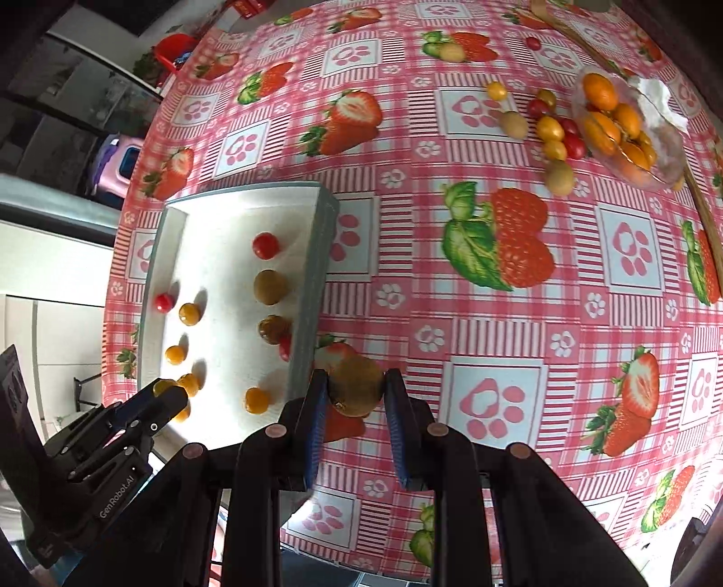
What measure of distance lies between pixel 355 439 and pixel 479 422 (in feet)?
0.299

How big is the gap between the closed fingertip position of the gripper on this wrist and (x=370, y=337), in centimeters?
6.9

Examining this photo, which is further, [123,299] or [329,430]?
[123,299]

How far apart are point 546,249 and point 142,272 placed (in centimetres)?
42.5

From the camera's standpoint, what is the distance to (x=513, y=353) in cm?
16.3

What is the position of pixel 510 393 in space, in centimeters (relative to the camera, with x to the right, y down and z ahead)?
(10.5, 5.8, 16.1)

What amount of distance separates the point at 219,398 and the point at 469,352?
219 millimetres

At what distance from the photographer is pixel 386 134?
20.5 cm

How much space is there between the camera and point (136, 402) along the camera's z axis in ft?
0.475

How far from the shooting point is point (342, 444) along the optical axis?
195 millimetres

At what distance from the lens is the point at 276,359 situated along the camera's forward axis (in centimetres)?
21.4

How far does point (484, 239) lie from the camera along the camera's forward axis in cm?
17.4

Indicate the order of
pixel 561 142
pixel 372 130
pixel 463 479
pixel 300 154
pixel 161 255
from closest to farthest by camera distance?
pixel 463 479
pixel 561 142
pixel 372 130
pixel 300 154
pixel 161 255

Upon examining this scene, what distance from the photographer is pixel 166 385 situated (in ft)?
0.576

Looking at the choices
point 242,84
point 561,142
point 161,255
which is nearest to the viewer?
point 561,142

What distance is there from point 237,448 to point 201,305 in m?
0.215

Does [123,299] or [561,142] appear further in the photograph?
[123,299]

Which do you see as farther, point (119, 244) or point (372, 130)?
point (119, 244)

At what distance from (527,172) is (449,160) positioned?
0.064 meters

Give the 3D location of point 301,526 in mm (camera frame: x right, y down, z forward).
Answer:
(-51, 207, 199)

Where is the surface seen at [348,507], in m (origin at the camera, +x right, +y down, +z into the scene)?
(-0.006, 0.166, 0.188)

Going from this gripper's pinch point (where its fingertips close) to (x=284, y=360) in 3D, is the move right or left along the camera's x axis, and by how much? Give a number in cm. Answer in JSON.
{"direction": "left", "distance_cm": 5.3}

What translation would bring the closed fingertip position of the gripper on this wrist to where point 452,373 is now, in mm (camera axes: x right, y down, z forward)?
(64, 8, 46)

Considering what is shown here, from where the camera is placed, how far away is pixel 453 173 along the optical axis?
18.4cm

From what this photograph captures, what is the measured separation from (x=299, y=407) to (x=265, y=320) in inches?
4.66

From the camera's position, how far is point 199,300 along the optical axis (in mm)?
249

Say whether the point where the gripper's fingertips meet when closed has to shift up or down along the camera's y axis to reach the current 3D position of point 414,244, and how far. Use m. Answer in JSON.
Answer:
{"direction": "up", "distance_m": 0.081}
